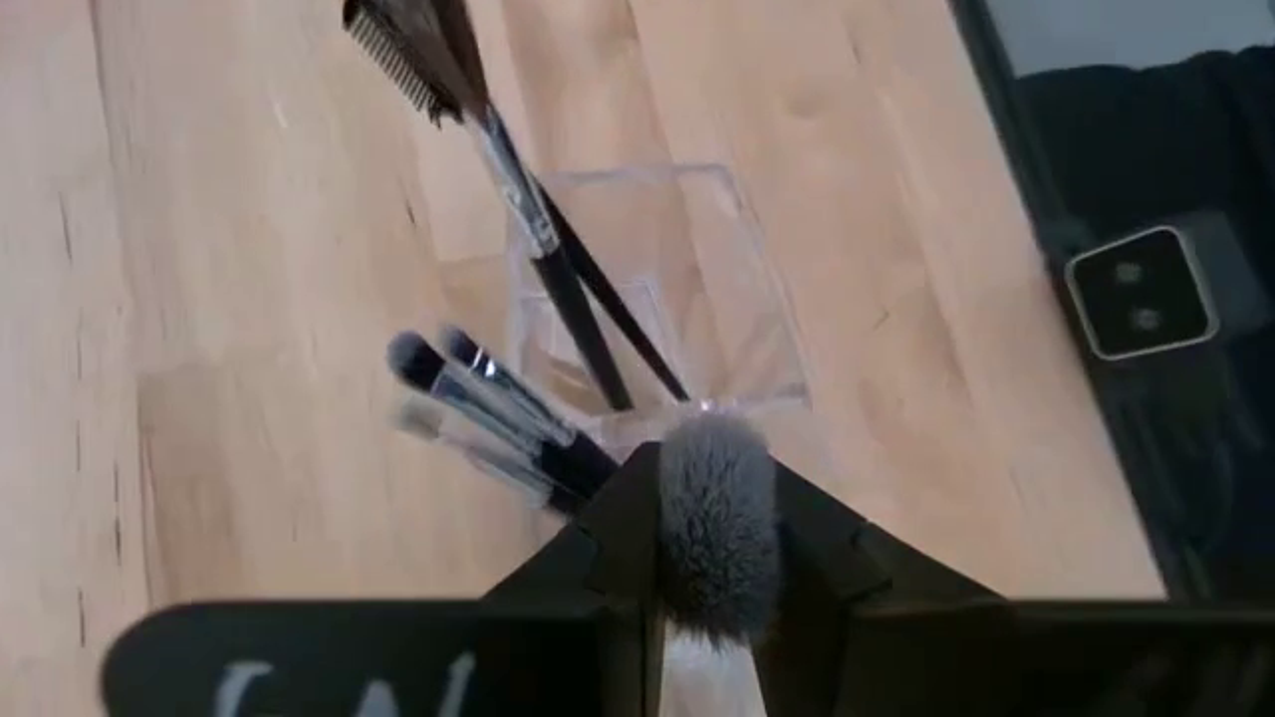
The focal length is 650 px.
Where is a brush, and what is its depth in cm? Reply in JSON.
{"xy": [720, 580], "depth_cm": 7.3}
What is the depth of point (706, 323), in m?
0.228
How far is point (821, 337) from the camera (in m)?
0.237
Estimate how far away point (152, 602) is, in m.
0.177
